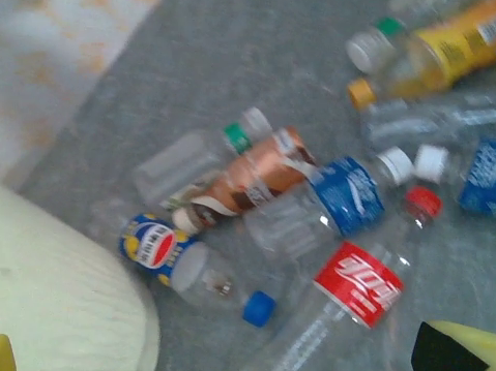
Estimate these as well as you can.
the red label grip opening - 5.9 centimeters
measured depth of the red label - 33.0 centimeters
